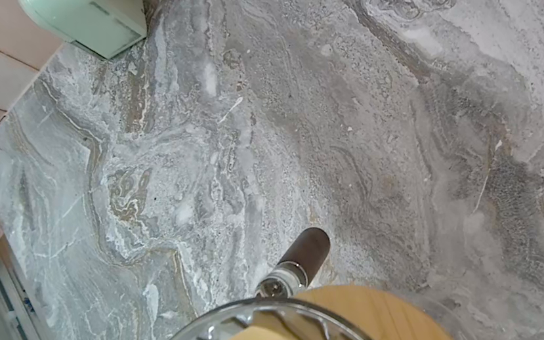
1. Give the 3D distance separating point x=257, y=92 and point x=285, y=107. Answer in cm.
I'd say 3.2 centimetres.
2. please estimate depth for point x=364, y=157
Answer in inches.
Its depth is about 12.7 inches.
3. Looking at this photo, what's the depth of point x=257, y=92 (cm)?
Point x=257, y=92 sits about 38.9 centimetres away.
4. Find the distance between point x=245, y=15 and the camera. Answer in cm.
It's about 41.8 centimetres away.
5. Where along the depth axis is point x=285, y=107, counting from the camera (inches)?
Around 14.6 inches.
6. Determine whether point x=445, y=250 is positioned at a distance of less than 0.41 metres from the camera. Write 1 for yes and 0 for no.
1
